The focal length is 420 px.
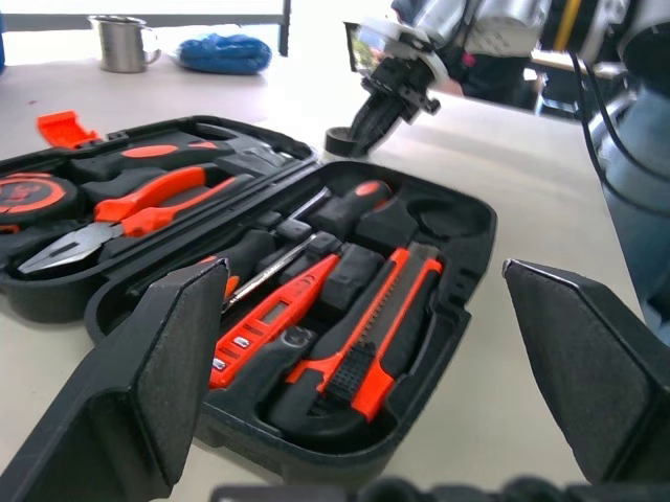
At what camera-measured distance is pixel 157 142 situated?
0.334m

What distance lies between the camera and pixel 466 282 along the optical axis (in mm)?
219

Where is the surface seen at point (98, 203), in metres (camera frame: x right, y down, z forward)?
(-0.145, -0.031, 0.252)

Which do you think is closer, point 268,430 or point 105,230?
point 268,430

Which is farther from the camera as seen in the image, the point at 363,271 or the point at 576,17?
the point at 576,17

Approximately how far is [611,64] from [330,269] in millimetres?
333

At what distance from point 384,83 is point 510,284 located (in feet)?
1.099

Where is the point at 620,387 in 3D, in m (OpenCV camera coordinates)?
(0.045, 0.021, 0.064)

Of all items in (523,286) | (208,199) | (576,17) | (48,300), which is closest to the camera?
(523,286)

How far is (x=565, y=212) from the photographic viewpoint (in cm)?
38.0

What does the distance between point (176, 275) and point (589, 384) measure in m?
0.080

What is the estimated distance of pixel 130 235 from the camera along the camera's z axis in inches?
8.86

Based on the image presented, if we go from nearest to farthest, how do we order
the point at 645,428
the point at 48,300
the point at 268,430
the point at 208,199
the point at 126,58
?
the point at 645,428 < the point at 268,430 < the point at 48,300 < the point at 208,199 < the point at 126,58

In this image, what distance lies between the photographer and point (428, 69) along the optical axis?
37.7cm

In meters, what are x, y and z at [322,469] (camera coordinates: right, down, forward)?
(-0.004, 0.068, 0.128)

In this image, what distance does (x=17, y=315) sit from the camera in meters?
0.191

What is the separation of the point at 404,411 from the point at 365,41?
0.343 metres

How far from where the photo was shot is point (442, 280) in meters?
0.228

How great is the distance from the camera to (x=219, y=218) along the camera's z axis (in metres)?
0.247

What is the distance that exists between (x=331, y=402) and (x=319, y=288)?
7.1cm

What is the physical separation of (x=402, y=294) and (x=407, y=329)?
0.028 meters

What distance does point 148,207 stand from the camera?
0.238m
